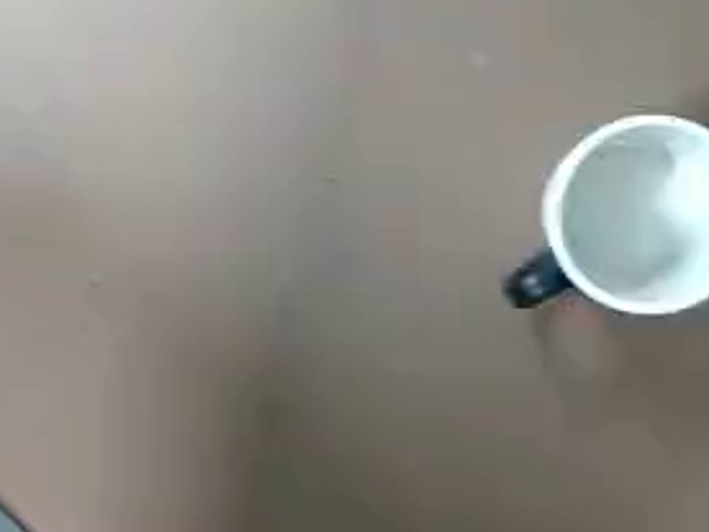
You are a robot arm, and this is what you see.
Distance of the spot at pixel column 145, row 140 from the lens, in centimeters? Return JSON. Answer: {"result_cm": 58.4}
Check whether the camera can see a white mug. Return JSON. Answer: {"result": true}
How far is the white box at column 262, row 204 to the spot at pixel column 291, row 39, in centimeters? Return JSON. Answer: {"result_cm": null}
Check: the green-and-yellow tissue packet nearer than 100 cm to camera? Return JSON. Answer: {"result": null}
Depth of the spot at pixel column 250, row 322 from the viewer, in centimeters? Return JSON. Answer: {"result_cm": 58.6}
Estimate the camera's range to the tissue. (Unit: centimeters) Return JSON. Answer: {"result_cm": null}
